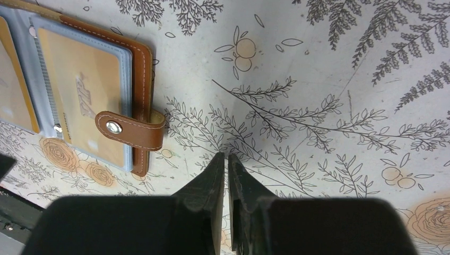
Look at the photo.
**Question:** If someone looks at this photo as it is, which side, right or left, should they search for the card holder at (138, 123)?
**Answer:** Left

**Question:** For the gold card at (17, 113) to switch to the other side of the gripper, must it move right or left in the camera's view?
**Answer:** Right

